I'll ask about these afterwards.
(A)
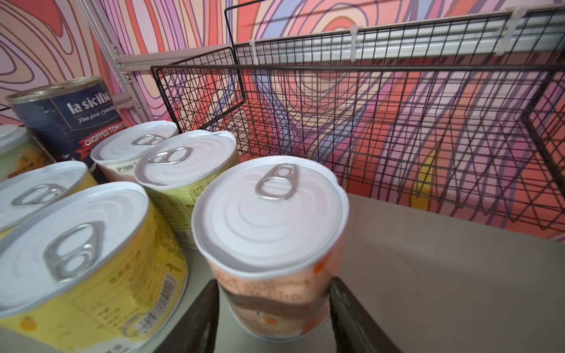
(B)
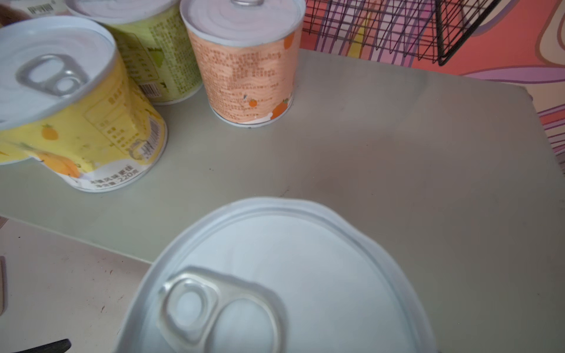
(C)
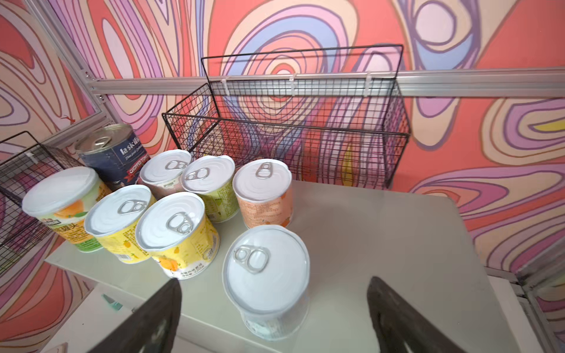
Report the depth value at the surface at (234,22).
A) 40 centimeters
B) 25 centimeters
A)
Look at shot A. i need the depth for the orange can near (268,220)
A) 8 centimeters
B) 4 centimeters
A)
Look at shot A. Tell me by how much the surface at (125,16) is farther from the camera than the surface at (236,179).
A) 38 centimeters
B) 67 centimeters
A)
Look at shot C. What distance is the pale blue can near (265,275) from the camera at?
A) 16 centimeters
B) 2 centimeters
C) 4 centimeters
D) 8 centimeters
A)
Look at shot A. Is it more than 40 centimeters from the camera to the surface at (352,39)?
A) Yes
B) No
B)
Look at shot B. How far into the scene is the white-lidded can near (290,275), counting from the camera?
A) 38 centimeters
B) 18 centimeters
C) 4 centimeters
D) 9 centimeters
D)
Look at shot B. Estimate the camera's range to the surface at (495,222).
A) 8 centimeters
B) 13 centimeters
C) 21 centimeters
B)
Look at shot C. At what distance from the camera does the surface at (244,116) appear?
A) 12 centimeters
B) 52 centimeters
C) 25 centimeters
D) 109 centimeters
B)
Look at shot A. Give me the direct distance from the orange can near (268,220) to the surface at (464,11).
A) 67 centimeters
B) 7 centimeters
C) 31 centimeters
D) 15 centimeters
C)
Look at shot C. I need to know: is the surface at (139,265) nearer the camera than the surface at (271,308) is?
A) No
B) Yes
A)
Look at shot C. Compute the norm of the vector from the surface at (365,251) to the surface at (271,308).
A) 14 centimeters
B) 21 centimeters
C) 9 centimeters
A)
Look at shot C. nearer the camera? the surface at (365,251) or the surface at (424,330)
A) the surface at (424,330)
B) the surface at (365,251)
A)
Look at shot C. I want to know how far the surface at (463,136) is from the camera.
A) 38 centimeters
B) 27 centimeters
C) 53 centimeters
A)
